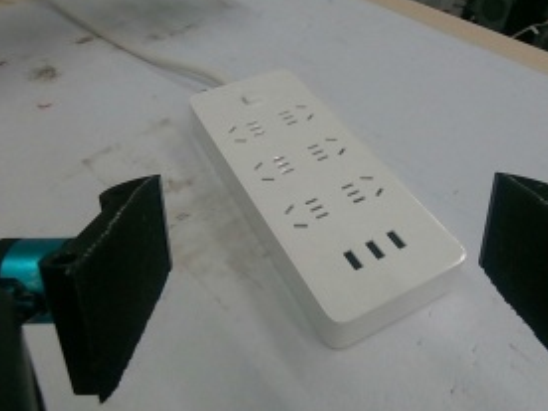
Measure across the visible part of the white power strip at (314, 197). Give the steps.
Actual size ≈ 8.9 cm
Edges: (258, 233), (375, 159)
Apparent size = √((375 − 258)² + (233 − 159)²) = 138 px
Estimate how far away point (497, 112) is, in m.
0.36
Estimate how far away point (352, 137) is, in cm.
29.1
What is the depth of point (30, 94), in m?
0.38
